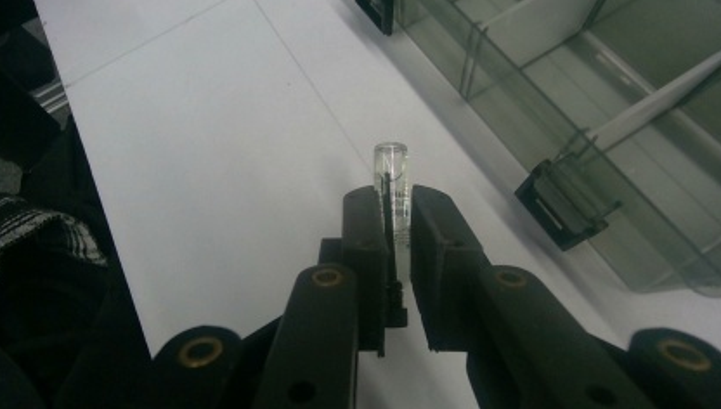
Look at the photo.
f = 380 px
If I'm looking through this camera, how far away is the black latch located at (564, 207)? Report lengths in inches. The black latch located at (564, 207) sits about 4.6 inches away.
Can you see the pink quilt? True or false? False.
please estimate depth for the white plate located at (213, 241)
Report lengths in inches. I'd need a view that shows the white plate, and this one doesn't.
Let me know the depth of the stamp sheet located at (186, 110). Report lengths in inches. I can't tell, because I don't see any stamp sheet.
